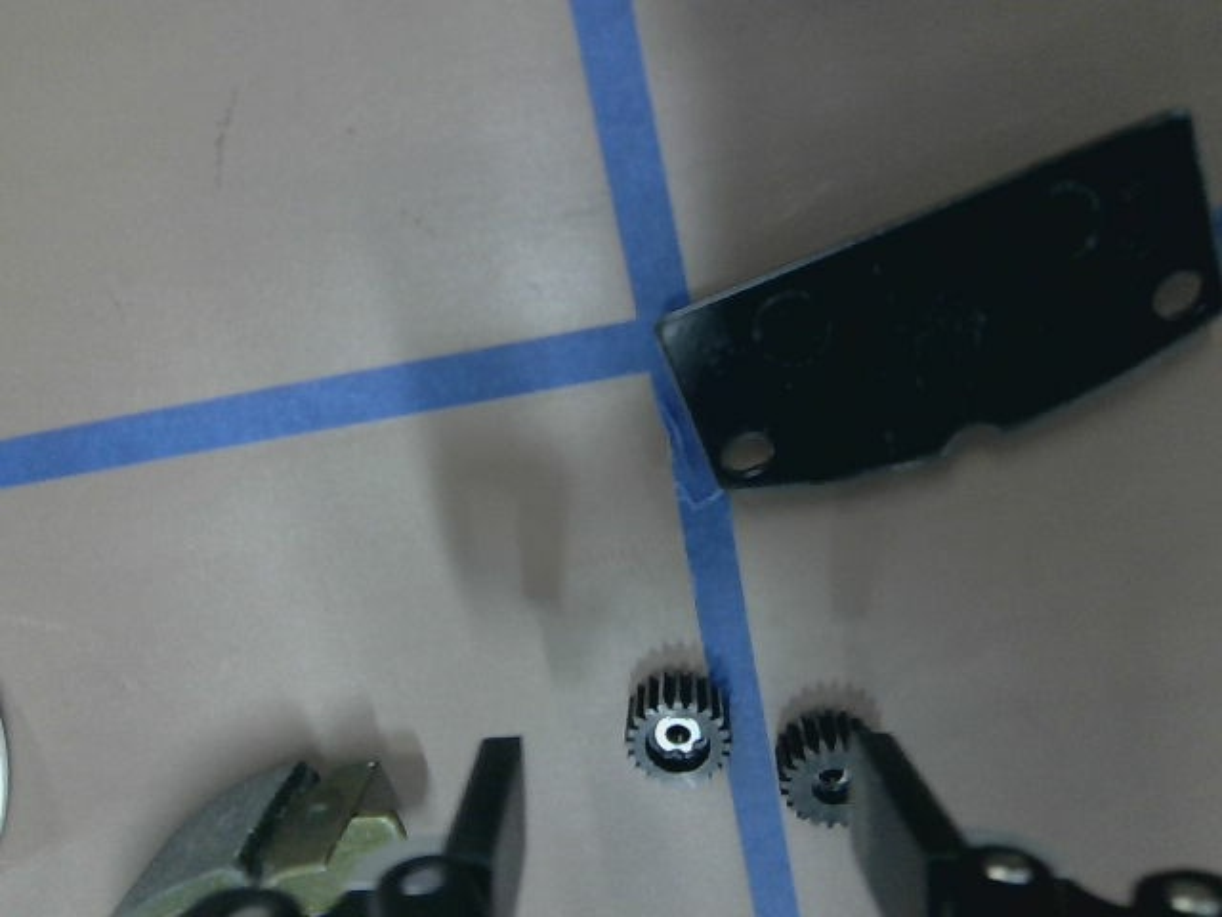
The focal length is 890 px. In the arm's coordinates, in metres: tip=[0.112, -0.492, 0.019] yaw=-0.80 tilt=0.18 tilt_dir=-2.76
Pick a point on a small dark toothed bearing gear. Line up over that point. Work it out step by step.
Small dark toothed bearing gear: at (676, 734)
Spot straight below the gripper: (684, 718)
Gap right in the image ≈ -0.001 m
Gap up in the image ≈ -0.006 m
Image right, in the arm's axes = (cos(yaw), sin(yaw)) = (cos(-0.80), sin(-0.80)) = (0.697, -0.717)
Image up, in the arm's axes = (-sin(yaw), cos(yaw)) = (0.717, 0.697)
Move = gap right * image right + gap up * image up = -0.001 * (0.697, -0.717) + (-0.006) * (0.717, 0.697) = (-0.005, -0.003) m
Goal = tip + move = (0.112, -0.492) + (-0.005, -0.003) = (0.107, -0.495) m
Distance to move = sqrt((-0.005)^2 + (-0.003)^2) = 0.006 m
Lined up before the move (within 0.02 m)? 0.006 < 0.02, so yes
